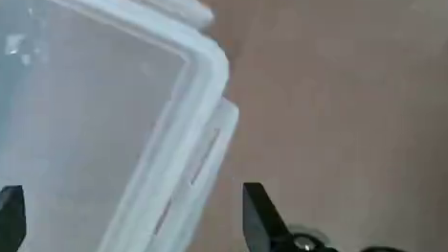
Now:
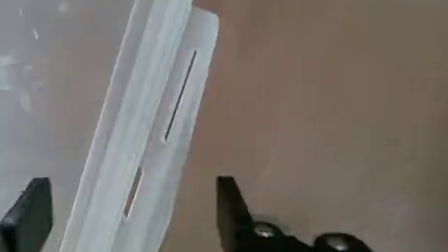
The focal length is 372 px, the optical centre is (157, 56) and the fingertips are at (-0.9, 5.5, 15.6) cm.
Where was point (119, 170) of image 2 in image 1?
[151, 200]
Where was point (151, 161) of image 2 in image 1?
[180, 195]
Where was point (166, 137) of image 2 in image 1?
[193, 181]
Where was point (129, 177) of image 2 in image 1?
[160, 206]
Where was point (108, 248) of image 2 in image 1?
out of view
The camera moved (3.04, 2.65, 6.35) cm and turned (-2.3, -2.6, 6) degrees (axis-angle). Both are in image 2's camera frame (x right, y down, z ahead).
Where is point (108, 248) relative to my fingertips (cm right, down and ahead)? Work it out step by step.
Match in image 1: out of view, so can't triangulate
Depth: about 18.3 cm
Right of the camera = (x - centre x) * depth / focal length = (108 - 157) * 18.3 / 372 = -2.4 cm
Down from the camera = (y - centre y) * depth / focal length = (248 - 56) * 18.3 / 372 = 9.4 cm
From the fingertips = (right, down, depth) - fingertips = (-2.4, 9.4, 18.3) - (-0.9, 5.5, 15.6) = (-1.5, 3.9, 2.7) cm
Would closing now pinch that exact spot? no
